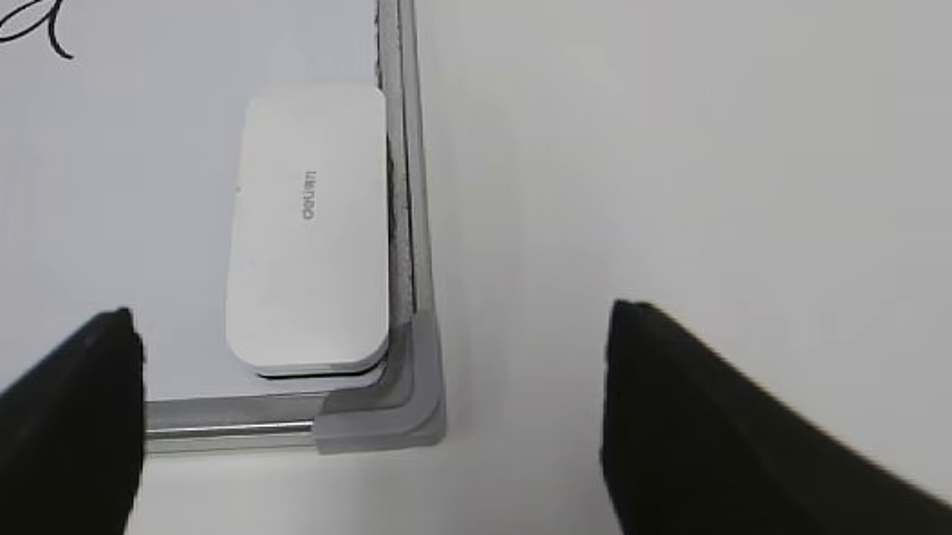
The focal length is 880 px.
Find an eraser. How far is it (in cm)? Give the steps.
Pixel: (311, 228)
Edges: (232, 231), (387, 231)
Size in the image = 387 − 232 = 155 px
True size ≈ 6.1 cm
Depth = focal length × true size ÷ size in the image = 880 × 6.1 ÷ 155 = 34.6 cm
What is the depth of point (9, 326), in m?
0.360
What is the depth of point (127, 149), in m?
0.410
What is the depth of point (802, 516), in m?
0.072
